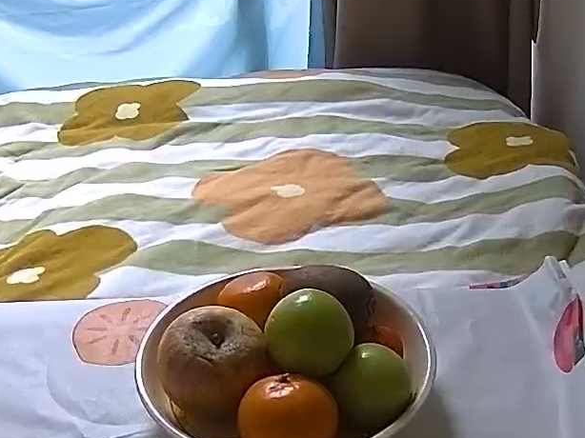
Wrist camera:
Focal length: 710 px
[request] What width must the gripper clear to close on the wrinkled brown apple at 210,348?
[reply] 7.2 cm
